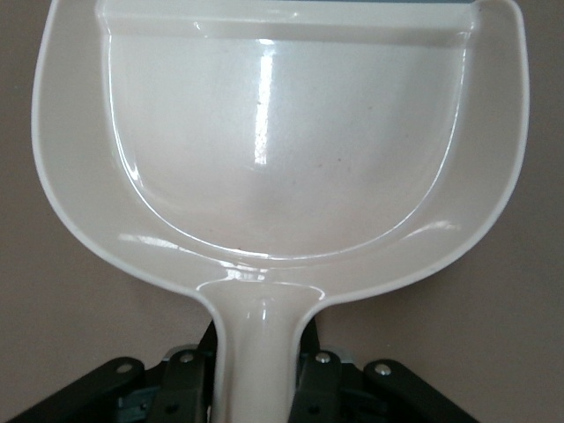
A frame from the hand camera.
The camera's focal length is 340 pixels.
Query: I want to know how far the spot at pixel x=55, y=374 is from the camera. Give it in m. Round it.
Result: 0.20 metres
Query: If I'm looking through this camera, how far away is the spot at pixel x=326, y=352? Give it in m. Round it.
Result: 0.12 metres
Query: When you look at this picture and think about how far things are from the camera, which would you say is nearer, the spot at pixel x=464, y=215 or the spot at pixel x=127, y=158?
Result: the spot at pixel x=464, y=215
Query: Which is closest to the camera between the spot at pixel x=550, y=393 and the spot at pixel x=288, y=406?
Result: the spot at pixel x=288, y=406
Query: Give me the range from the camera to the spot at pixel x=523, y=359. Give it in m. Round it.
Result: 0.19 metres
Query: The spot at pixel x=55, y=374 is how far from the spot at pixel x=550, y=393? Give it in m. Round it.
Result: 0.29 metres
